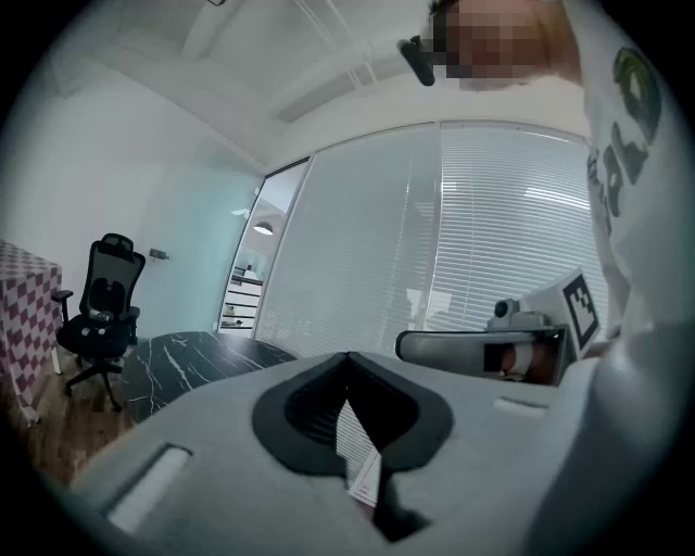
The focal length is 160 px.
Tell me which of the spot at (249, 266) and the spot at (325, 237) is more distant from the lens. Of the spot at (249, 266) and the spot at (325, 237), the camera is farther from the spot at (249, 266).
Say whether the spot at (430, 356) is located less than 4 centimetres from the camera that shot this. No
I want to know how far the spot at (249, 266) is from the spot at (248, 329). The estimated distance from the spot at (248, 329) to the spot at (249, 266) is 107.2 centimetres.
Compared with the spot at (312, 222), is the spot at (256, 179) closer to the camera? No
